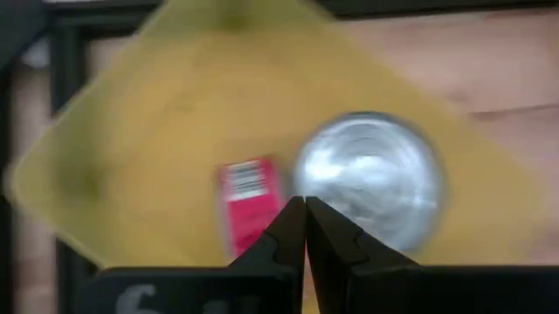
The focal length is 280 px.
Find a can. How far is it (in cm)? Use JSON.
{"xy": [368, 167], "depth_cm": 16.2}
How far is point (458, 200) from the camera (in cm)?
23.3
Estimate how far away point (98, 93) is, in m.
0.203
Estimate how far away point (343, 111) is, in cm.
23.4
